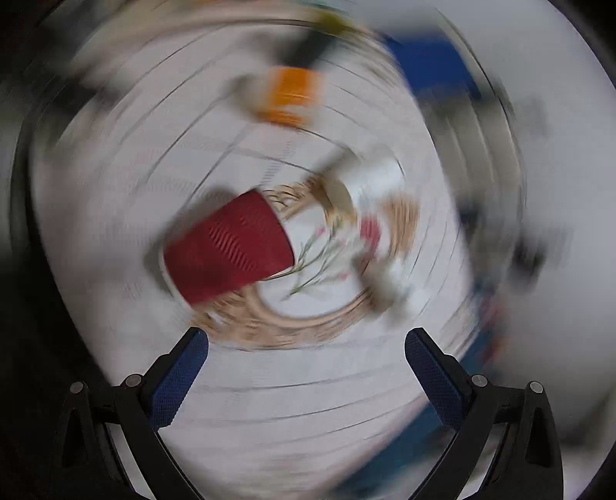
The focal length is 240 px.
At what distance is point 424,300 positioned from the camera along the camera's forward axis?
315 mm

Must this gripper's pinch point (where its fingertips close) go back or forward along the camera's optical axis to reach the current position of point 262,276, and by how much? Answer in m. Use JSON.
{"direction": "forward", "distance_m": 0.077}

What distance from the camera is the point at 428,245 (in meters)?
0.430

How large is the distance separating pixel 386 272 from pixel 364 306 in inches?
3.08

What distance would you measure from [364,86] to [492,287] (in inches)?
106.25

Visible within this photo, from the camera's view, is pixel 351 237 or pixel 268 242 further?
pixel 351 237

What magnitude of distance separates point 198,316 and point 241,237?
0.122m

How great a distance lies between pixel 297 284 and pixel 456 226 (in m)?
0.441

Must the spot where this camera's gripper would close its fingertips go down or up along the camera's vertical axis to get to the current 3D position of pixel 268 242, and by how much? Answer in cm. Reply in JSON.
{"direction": "up", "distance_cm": 5.1}

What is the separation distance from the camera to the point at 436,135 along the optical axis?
91.6cm

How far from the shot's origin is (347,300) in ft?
1.105

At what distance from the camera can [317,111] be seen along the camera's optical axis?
0.303m

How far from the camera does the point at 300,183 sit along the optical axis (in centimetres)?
29.6

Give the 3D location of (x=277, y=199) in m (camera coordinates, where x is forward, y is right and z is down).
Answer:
(0.283, -0.035, -0.075)

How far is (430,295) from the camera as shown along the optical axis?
1.448 ft

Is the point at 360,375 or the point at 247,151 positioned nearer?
the point at 247,151

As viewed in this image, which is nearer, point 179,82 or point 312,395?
point 179,82

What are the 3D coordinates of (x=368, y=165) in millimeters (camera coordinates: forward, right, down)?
(268, 78, -118)

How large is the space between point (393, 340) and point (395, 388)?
0.395 feet

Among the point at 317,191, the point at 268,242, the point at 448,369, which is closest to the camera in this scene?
the point at 448,369

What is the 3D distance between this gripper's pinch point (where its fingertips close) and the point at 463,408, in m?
0.092

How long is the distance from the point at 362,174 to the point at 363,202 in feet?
0.127

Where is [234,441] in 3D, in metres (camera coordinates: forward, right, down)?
(0.259, -0.104, 0.265)

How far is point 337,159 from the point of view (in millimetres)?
321

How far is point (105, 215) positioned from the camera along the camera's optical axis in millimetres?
188

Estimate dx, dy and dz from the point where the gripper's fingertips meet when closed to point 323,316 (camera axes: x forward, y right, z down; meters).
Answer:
(0.190, 0.023, 0.041)

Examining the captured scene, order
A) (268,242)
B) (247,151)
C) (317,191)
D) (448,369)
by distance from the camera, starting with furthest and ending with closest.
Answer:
(317,191), (247,151), (268,242), (448,369)
